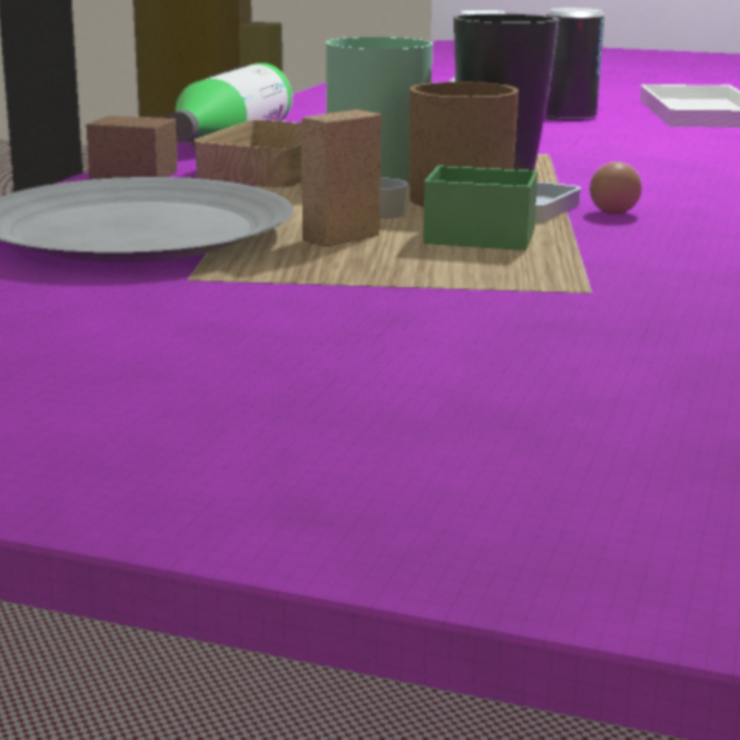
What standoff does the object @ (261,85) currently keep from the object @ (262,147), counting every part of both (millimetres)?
16

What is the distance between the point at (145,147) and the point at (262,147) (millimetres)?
106

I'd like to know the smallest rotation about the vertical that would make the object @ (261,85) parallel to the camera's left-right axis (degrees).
72

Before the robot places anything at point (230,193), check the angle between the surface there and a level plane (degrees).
25

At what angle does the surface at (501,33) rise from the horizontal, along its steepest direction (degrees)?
87

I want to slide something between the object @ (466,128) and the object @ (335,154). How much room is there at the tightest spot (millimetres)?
91

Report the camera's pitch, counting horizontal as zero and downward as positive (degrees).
20

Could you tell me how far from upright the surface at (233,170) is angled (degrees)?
0

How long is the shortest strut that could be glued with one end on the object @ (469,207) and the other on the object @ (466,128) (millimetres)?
49

